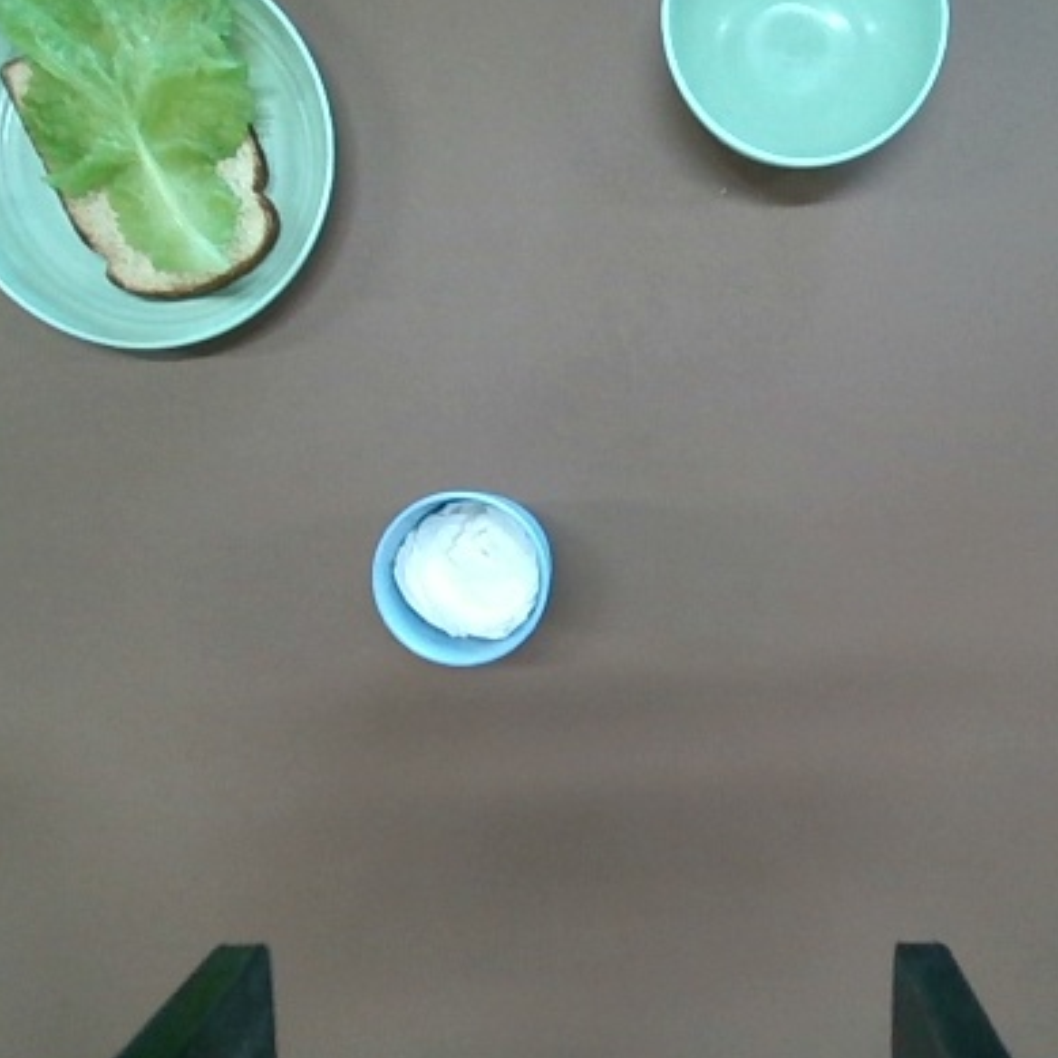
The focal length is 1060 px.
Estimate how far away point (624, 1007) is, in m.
0.611
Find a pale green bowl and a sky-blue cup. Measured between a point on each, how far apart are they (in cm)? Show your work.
Pale green bowl: pixel (803, 12), depth ≈ 52.7 cm
Sky-blue cup: pixel (417, 637), depth ≈ 52.6 cm
Offset in the image plane ≈ 36.9 cm
Depth offset = 52.7 - 52.6 = 0.1 cm
Total distance = √(offset in the image plane² + depth offset²) = √(36.9² + 0.1²) = 36.9 cm
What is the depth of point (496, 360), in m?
0.562
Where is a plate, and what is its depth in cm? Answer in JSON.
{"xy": [12, 224], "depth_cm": 53.9}
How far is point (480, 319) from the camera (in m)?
0.559
